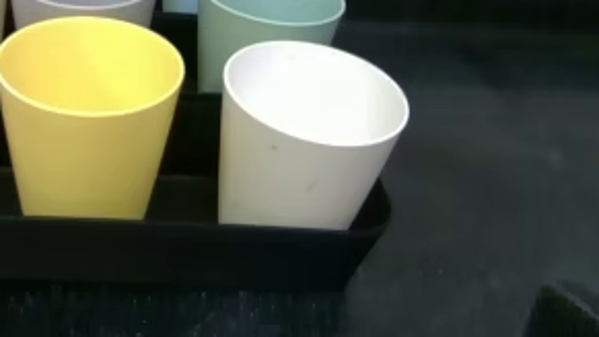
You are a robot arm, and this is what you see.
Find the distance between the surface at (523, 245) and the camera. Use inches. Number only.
14.5
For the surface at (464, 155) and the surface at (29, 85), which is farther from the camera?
surface at (464, 155)
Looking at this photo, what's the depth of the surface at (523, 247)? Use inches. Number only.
14.4
